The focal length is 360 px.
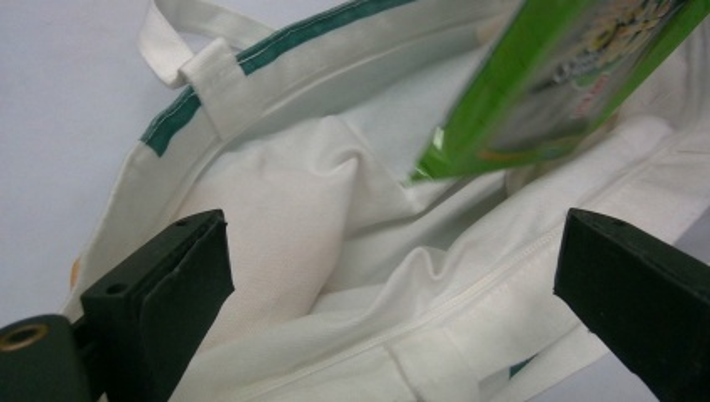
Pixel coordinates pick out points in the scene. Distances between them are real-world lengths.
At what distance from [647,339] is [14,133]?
320 millimetres

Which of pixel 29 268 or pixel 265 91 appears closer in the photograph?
pixel 265 91

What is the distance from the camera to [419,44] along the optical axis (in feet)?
0.673

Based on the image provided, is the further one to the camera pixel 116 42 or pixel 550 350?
pixel 116 42

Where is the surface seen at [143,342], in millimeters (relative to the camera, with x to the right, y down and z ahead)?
(-35, 24, 60)

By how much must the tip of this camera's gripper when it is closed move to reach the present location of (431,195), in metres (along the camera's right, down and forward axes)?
(0.036, -0.011, 0.103)

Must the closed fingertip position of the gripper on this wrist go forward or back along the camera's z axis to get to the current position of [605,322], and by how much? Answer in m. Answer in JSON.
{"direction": "back", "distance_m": 0.037}

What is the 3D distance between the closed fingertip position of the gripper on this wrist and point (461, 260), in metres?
0.050

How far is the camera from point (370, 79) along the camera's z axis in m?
0.207

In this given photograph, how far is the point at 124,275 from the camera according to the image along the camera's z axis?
6.4cm

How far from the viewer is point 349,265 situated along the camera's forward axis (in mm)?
201

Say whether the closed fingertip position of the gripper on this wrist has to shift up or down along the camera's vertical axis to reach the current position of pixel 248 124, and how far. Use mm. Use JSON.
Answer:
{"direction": "up", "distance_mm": 43}

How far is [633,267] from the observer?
6.9 centimetres

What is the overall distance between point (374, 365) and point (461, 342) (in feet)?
0.112

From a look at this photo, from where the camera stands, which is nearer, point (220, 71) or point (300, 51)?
point (220, 71)

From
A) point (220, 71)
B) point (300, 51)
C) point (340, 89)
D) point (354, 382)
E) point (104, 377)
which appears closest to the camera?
point (104, 377)

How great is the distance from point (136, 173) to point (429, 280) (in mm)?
113

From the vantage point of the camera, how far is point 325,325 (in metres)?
0.133

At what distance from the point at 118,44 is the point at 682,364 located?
0.338 meters

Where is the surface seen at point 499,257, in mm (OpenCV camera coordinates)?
(59, 23, 148)

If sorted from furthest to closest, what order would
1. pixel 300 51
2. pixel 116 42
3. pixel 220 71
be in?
1. pixel 116 42
2. pixel 300 51
3. pixel 220 71

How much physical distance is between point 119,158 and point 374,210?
16.2cm

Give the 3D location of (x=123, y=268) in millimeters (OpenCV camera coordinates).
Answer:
(-43, 12, 66)

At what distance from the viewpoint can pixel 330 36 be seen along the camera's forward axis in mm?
176

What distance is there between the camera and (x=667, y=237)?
0.477 ft

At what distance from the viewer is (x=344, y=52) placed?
0.185 meters

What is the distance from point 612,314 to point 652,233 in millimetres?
97
